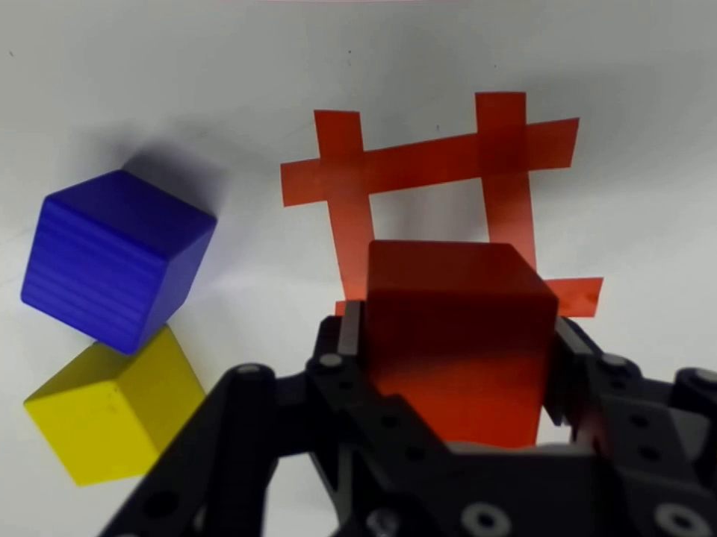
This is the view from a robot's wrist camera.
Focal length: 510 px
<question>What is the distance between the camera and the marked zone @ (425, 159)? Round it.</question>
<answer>About 21 centimeters from the camera.</answer>
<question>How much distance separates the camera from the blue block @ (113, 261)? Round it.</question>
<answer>Close to 19 centimeters.</answer>
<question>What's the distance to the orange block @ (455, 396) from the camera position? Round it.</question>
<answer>About 14 centimeters from the camera.</answer>
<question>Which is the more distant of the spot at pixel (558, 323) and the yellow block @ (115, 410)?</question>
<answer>The farther one is the yellow block @ (115, 410).</answer>
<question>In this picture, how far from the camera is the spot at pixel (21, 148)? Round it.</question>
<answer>The spot at pixel (21, 148) sits about 23 centimeters away.</answer>
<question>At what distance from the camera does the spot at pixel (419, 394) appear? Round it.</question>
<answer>It's about 14 centimeters away.</answer>
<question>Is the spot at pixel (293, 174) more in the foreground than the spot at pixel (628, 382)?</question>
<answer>No</answer>
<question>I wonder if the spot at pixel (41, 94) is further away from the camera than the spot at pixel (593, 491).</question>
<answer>Yes</answer>
